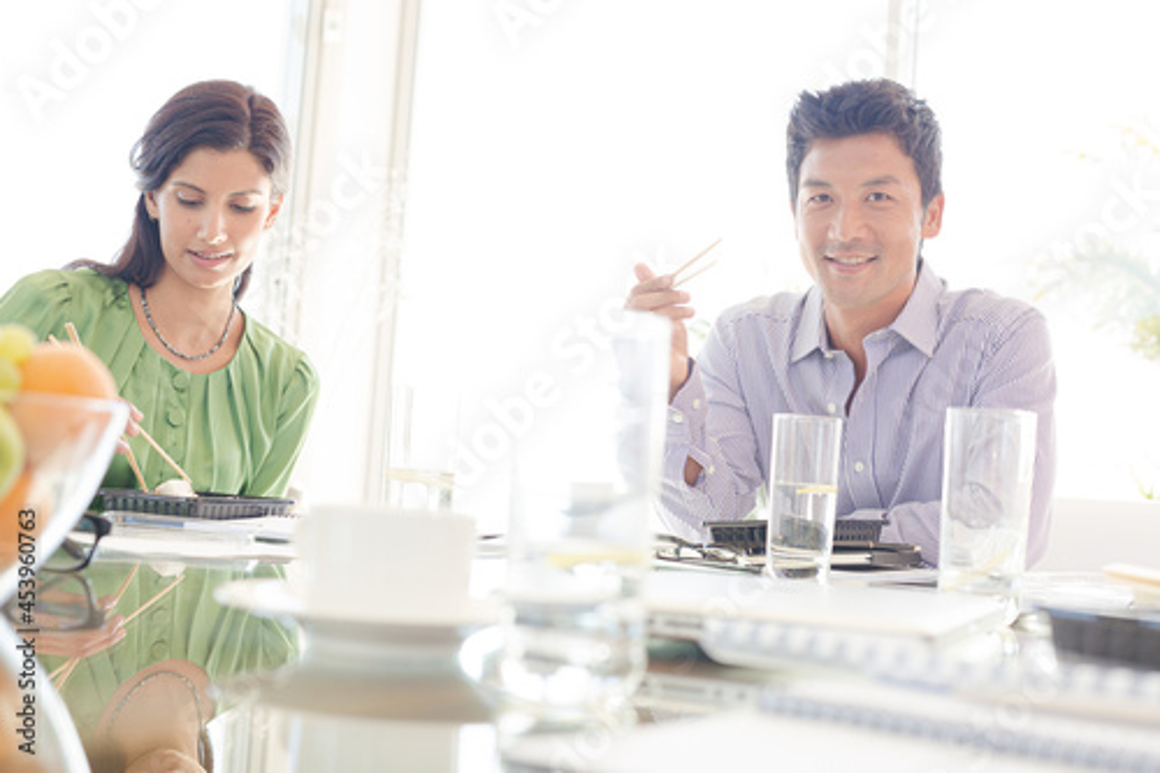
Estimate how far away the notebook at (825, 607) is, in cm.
78.8
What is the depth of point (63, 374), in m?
0.68
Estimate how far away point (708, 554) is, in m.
1.40
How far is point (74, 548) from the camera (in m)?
1.06
